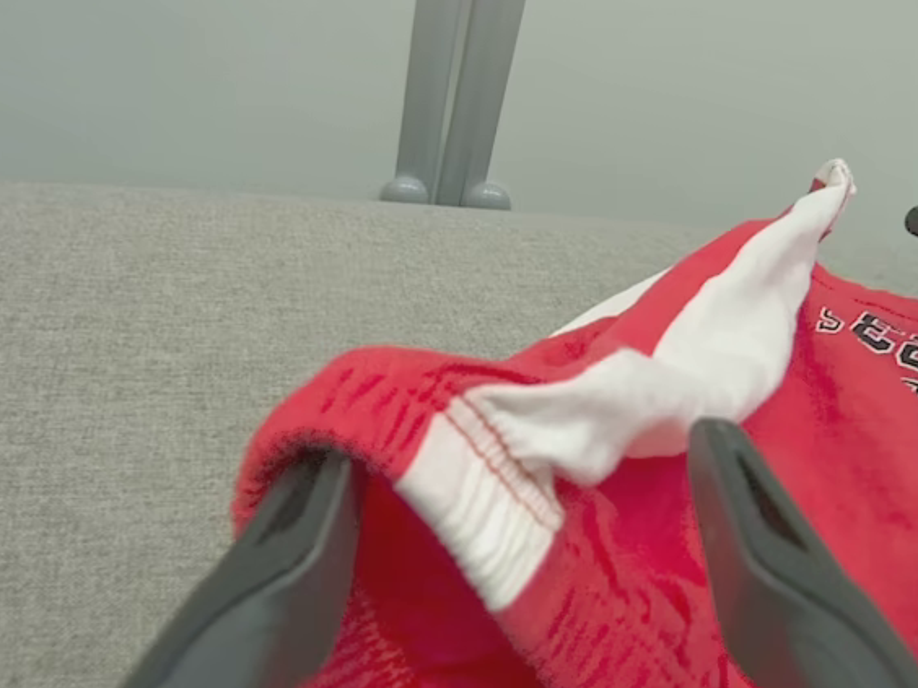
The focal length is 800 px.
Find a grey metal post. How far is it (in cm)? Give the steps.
Pixel: (466, 4)
Edge pixels: (414, 13), (520, 27)
Apparent size = √((520 - 414)² + (27 - 13)²) = 107 px
True size ≈ 7.8 cm
Depth = focal length × true size / apparent size = 800 × 7.8 / 107 = 58.3 cm
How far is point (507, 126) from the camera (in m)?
0.635
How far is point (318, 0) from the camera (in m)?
0.543
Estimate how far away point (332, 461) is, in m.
0.094
